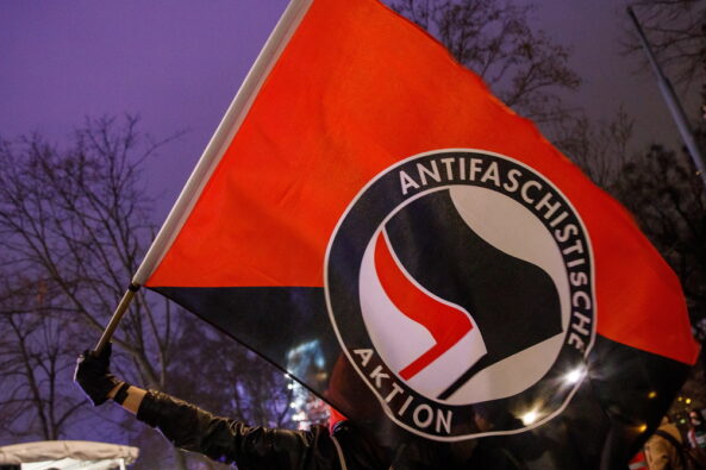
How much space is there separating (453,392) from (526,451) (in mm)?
362

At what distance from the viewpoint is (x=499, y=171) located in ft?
9.91

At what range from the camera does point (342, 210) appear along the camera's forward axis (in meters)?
2.96

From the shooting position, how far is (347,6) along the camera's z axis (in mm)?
3193

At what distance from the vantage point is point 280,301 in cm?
285

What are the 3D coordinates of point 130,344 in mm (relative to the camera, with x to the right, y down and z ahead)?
(-6293, 3103, 19416)

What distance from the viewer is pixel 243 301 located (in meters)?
2.87

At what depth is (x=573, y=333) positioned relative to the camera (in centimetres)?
278

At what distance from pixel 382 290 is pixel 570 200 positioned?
3.17ft

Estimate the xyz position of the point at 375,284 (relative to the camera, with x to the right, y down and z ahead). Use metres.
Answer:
(0.10, 0.21, 2.85)

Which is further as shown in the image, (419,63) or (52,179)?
(52,179)

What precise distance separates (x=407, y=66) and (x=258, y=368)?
111ft

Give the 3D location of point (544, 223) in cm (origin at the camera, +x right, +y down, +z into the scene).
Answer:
(85, -5, 296)

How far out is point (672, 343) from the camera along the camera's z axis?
2.81 m

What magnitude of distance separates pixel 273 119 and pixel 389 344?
1.16 meters

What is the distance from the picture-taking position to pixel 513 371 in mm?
2723

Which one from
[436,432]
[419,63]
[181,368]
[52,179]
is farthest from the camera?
[181,368]

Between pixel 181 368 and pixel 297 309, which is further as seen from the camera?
pixel 181 368

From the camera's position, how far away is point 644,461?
7444 millimetres

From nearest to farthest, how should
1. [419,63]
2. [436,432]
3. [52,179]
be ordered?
[436,432] < [419,63] < [52,179]

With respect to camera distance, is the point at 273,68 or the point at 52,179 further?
the point at 52,179

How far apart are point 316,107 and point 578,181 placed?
1.26 m

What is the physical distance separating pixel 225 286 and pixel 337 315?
0.50 m
